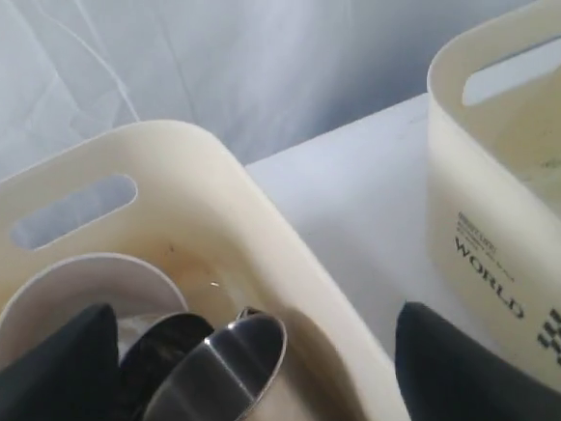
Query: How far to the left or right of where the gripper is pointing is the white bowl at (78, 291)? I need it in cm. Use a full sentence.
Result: The lateral offset of the white bowl at (78, 291) from the gripper fingertips is 9.8 cm to the left.
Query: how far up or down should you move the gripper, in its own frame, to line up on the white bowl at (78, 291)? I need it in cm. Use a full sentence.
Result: The gripper's vertical error to the white bowl at (78, 291), expressed in its own frame, is 6.4 cm down.
